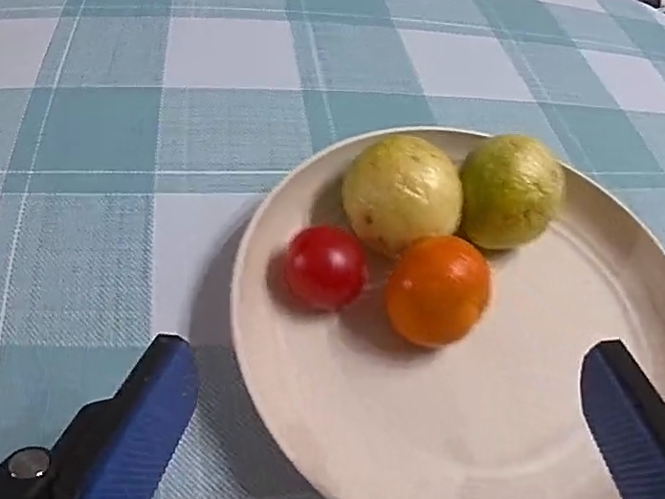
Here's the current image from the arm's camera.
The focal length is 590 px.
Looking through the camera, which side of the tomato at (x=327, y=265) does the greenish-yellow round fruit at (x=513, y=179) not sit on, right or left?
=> Left
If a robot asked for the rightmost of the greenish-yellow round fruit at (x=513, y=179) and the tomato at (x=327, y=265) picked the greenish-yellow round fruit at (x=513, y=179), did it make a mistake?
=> No
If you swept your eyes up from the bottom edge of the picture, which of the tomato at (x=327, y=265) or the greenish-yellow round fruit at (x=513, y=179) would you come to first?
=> The tomato
